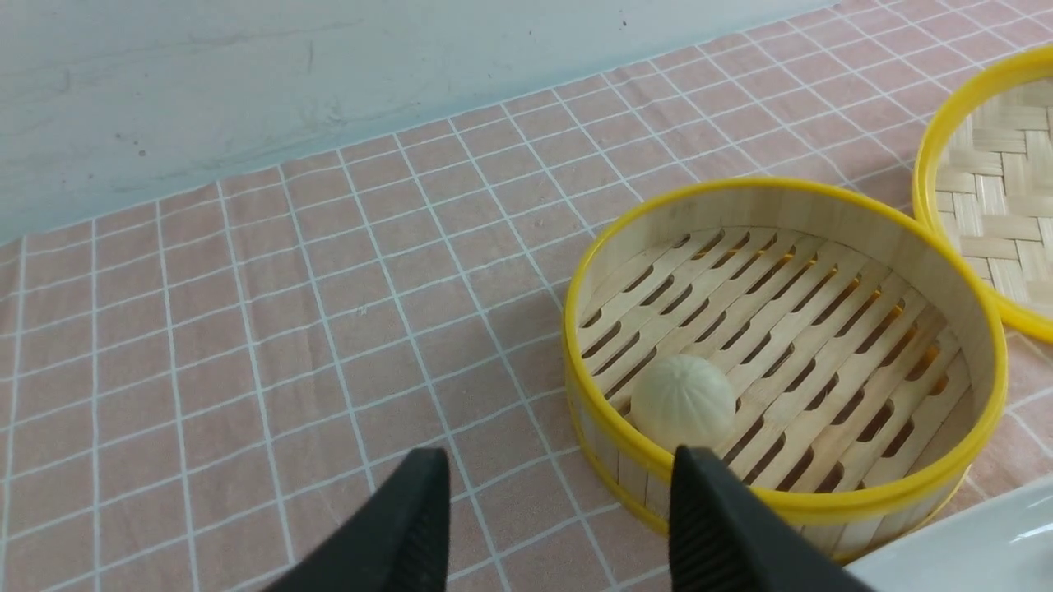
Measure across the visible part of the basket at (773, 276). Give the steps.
Actual span ≈ 21.4 cm
Edges: (564, 331), (1005, 398)
Span in the image = sqrt((1005 - 564)^2 + (398 - 331)^2) = 446 px
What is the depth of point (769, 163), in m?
0.580
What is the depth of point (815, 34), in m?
0.703
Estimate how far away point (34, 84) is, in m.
0.502
